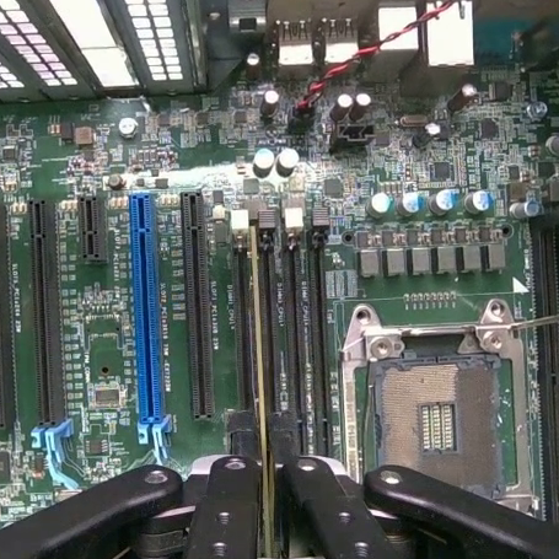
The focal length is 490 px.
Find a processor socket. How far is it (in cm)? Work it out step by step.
Pixel: (434, 410)
Edges: (342, 411), (528, 404)
Span in the image = √((528 − 342)² + (411 − 404)²) = 186 px
Real span ≈ 7.8 cm
Depth = focal length × real span / span in the image = 490 × 7.8 / 186 = 20.5 cm
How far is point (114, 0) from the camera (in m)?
0.13
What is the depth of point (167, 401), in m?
0.20
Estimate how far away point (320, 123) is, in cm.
20.1
